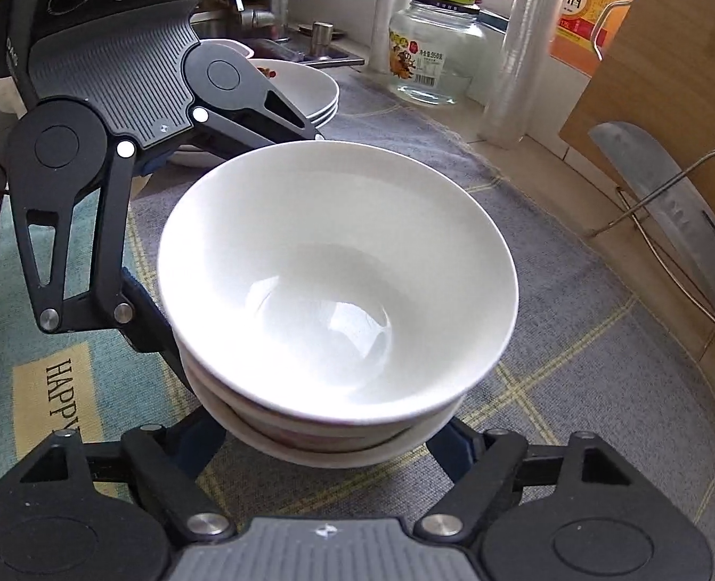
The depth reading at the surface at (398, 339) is 0.140 m.
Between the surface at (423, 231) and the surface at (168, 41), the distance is 0.144 m.
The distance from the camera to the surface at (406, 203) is 0.143 m.
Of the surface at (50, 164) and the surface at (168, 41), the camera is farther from the surface at (168, 41).
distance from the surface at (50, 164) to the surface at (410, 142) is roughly 0.303 m
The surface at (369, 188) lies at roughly 0.144 m from the camera.
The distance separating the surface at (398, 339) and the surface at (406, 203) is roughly 0.049 m.
